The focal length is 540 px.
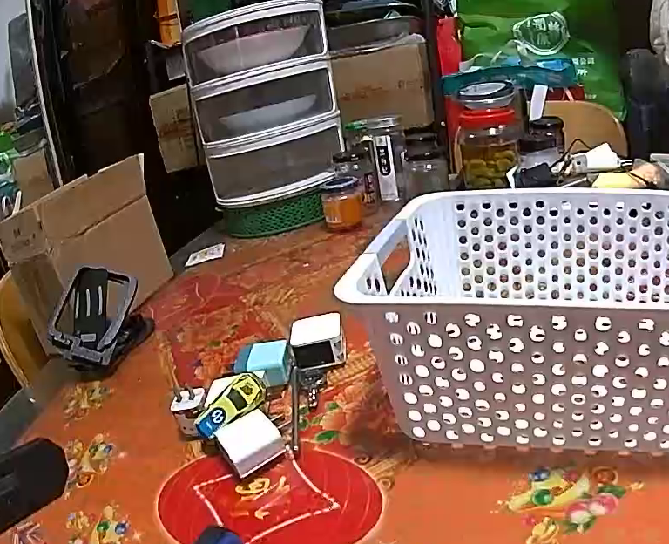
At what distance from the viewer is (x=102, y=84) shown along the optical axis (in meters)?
1.324

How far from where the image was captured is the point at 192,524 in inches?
13.64

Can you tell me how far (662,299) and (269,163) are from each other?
2.123 ft

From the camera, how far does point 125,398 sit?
0.534 meters

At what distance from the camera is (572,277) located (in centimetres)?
44.2

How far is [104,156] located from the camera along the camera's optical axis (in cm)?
135.0

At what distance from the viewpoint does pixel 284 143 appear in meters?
0.866

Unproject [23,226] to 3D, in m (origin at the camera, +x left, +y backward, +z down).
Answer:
(0.404, -0.606, -0.076)

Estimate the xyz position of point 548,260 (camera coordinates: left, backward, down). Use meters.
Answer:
(-0.187, -0.448, -0.014)

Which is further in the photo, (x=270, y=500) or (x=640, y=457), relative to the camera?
(x=270, y=500)

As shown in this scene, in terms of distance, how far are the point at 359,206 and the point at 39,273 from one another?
1.569 ft

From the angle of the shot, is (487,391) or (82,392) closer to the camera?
(487,391)

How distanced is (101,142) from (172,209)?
0.307m

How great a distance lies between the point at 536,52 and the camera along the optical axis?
1.148 metres

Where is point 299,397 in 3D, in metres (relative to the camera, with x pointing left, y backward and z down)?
(0.031, -0.445, 0.104)

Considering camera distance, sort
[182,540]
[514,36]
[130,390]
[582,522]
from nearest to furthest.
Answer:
[582,522], [182,540], [130,390], [514,36]

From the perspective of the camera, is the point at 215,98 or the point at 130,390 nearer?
the point at 130,390

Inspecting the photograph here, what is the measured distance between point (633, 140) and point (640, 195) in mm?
945

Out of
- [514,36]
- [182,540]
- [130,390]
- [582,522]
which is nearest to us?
[582,522]

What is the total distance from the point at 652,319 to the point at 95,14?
1.495 m

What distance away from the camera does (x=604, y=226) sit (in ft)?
1.387

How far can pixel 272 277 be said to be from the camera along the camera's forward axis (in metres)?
0.728

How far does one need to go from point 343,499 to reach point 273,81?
0.694m
